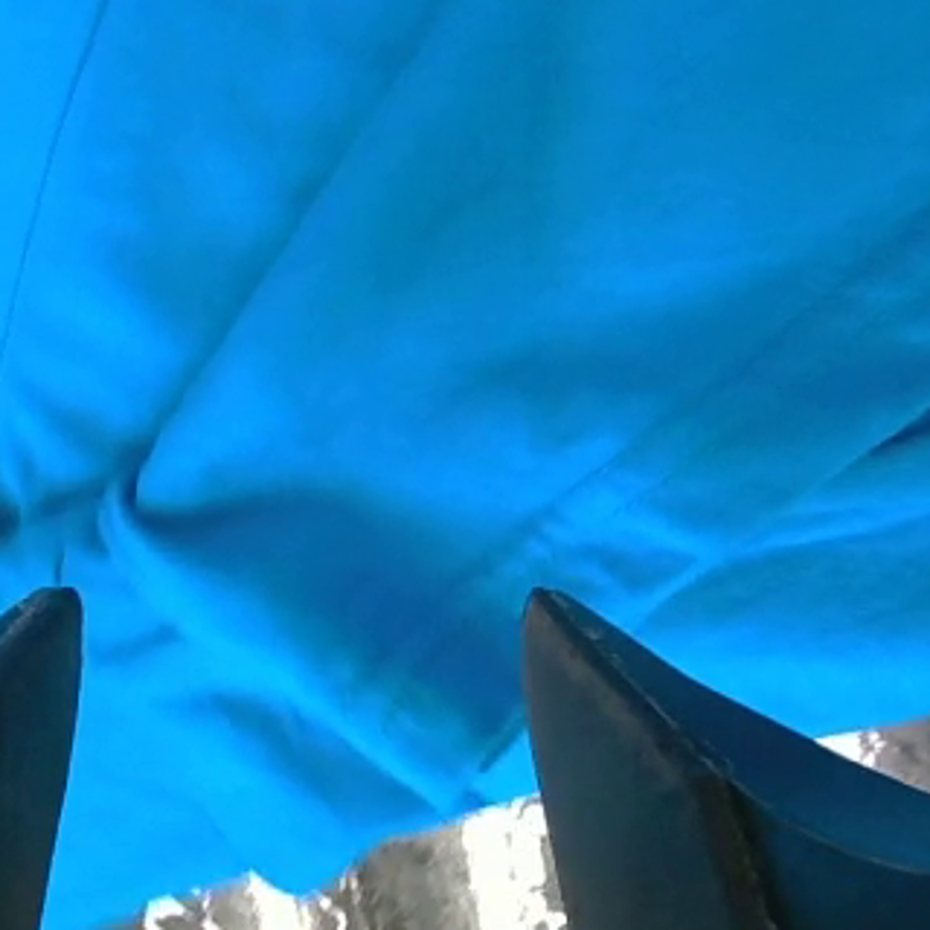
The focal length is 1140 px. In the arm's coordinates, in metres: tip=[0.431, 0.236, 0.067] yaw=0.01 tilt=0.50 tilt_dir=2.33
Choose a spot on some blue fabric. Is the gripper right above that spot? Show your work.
Blue fabric: pixel (303, 213)
Where the gripper would land: (405, 448)
Gap right in the picture ≈ -0.019 m
Gap up in the picture ≈ 0.037 m
Picture right, in the arm's axes = (cos(yaw), sin(yaw)) = (cos(0.01), sin(0.01)) = (1.000, 0.010)
Picture up, in the arm's axes = (-sin(yaw), cos(yaw)) = (-0.010, 1.000)
Move = gap right · picture right + gap up · picture up = -0.019 · (1.000, 0.010) + 0.037 · (-0.010, 1.000) = (-0.019, 0.037) m
Goal = tip + move = (0.431, 0.236) + (-0.019, 0.037) = (0.412, 0.273) m
Distance to move = √((-0.019)² + 0.037²) = 0.042 m
Lined up (within 0.02 m)? 0.042 ≥ 0.02, so no
